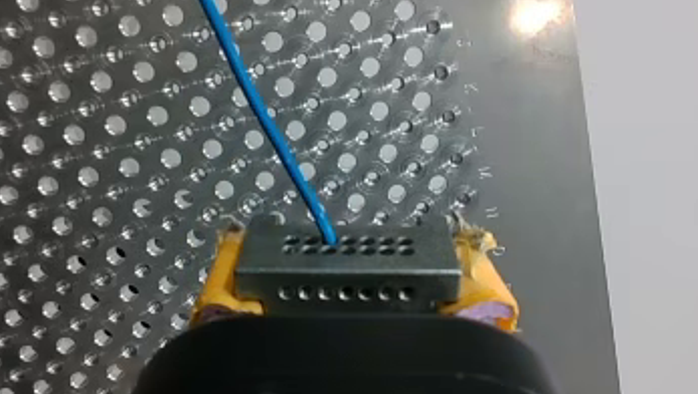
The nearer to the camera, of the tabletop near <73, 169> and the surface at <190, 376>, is the surface at <190, 376>.
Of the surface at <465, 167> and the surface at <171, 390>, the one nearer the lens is the surface at <171, 390>.
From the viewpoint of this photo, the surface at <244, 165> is 28 cm away.
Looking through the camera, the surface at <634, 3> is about 28 cm away.
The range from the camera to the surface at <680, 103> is 29 cm.
